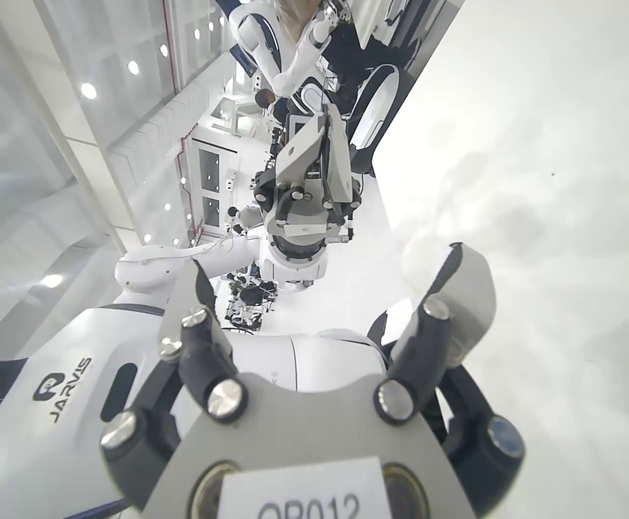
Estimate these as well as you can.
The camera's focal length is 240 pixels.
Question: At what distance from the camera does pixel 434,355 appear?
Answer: 6.5 cm

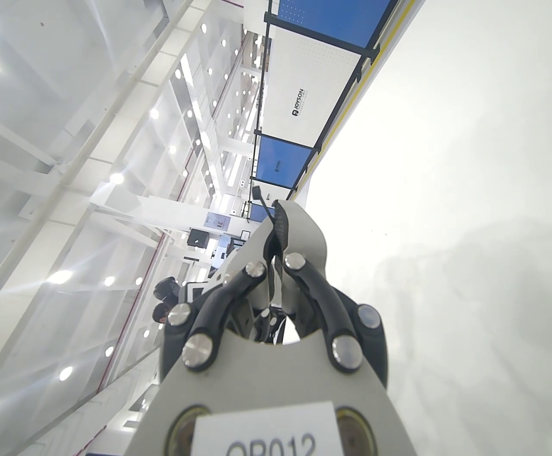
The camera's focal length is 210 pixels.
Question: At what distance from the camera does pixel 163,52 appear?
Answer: 523.3 cm

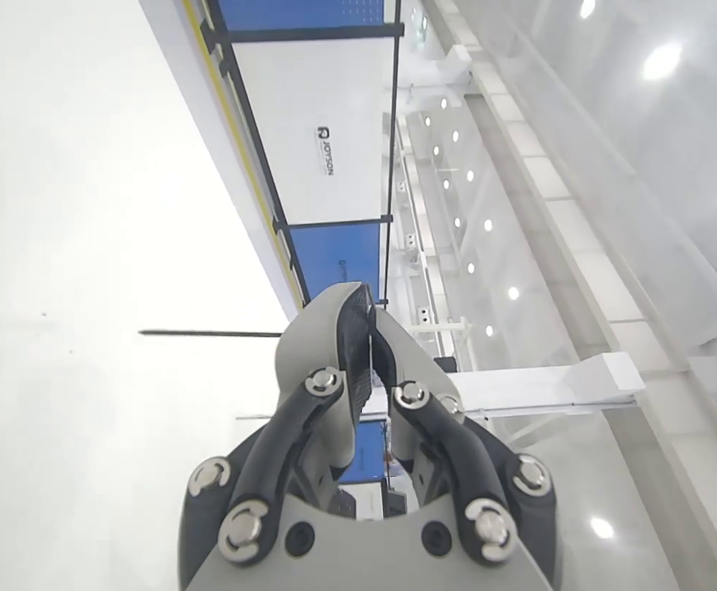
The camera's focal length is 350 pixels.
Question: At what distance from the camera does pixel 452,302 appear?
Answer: 609.2 cm

